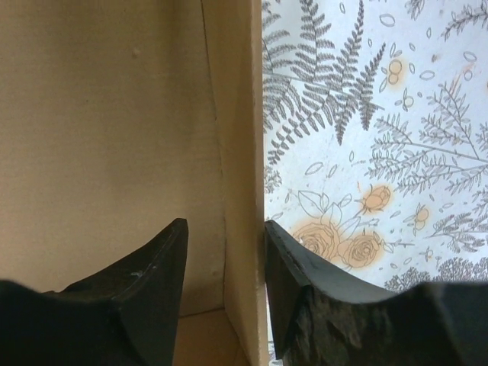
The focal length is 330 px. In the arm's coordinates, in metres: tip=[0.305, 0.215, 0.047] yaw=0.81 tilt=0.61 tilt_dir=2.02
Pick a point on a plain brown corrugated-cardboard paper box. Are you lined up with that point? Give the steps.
Plain brown corrugated-cardboard paper box: at (80, 116)
Spot straight below the gripper: (207, 198)
Error right in the picture ≈ -0.060 m
Error up in the picture ≈ 0.047 m
Picture right, in the arm's axes = (cos(yaw), sin(yaw)) = (cos(0.81), sin(0.81)) = (0.689, 0.724)
Picture up, in the arm's axes = (-sin(yaw), cos(yaw)) = (-0.724, 0.689)
Move = error right × picture right + error up × picture up = -0.060 × (0.689, 0.724) + 0.047 × (-0.724, 0.689) = (-0.075, -0.011) m
Goal = tip + move = (0.305, 0.215) + (-0.075, -0.011) = (0.230, 0.204) m
Length of the move = √((-0.075)² + (-0.011)²) = 0.076 m
Lined up (within 0.02 m)? 0.076 ≥ 0.02, so no
